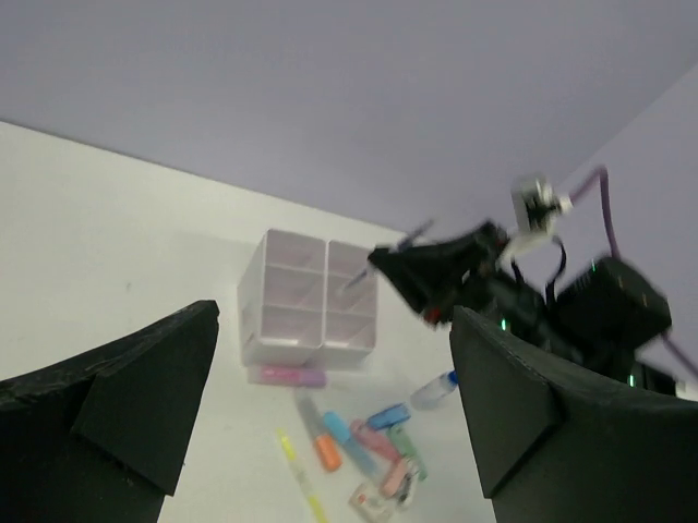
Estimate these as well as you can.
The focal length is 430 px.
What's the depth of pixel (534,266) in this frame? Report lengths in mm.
It's roughly 1011 millimetres from the lens.
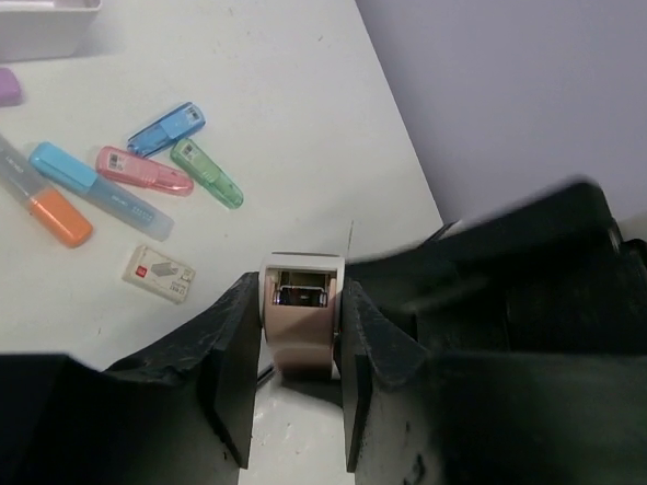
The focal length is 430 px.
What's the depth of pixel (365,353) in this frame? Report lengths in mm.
It's roughly 85 millimetres from the lens.
